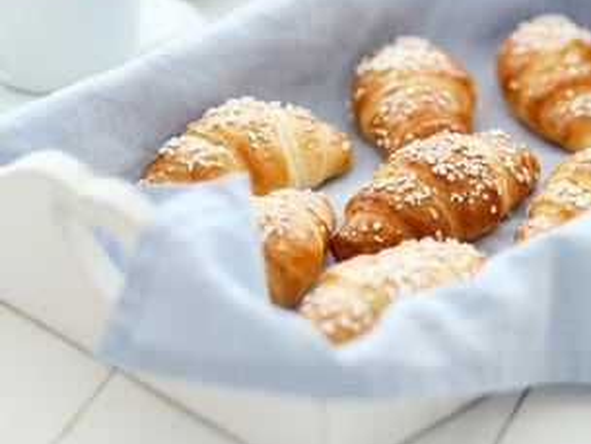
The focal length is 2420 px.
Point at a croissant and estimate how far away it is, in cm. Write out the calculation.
Pixel: (253, 147)
Endpoints: (158, 152), (350, 143)
Apparent span = √((350 - 158)² + (152 - 143)²) = 192 px
Actual span ≈ 9.5 cm
Depth = focal length × actual span / apparent span = 2420 × 9.5 / 192 = 119.7 cm
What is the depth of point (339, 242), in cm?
114.9
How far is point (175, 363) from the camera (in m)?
1.019
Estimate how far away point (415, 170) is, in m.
1.177
